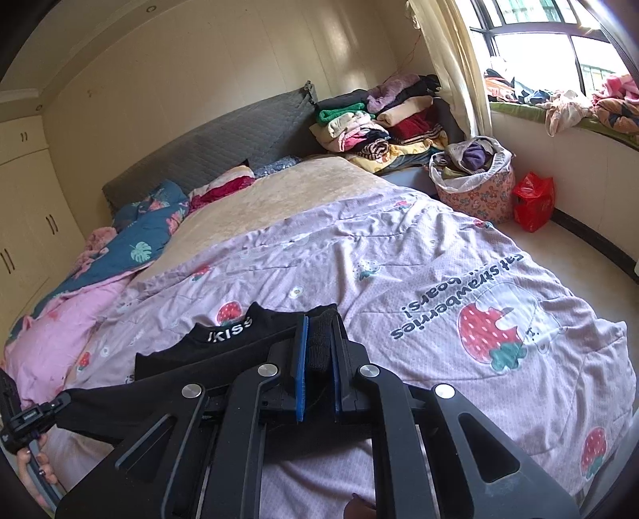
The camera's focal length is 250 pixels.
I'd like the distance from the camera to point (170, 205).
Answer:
Roughly 1.365 metres.
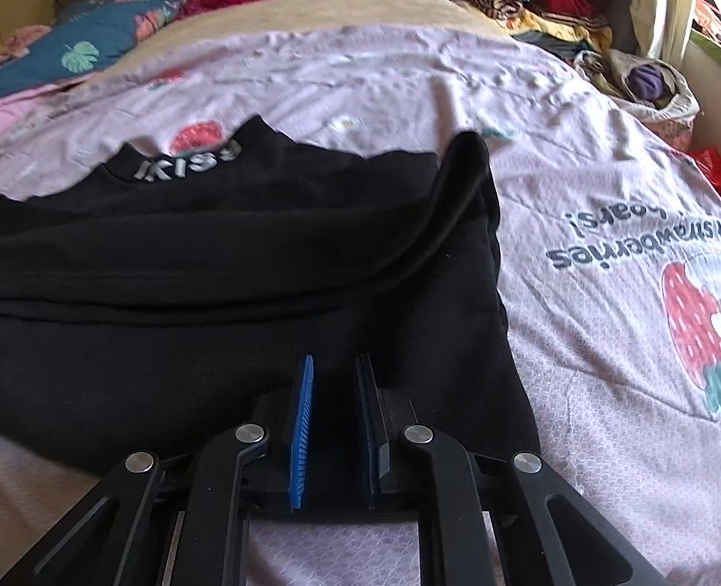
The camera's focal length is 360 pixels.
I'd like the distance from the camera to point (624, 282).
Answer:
Roughly 0.181 metres.
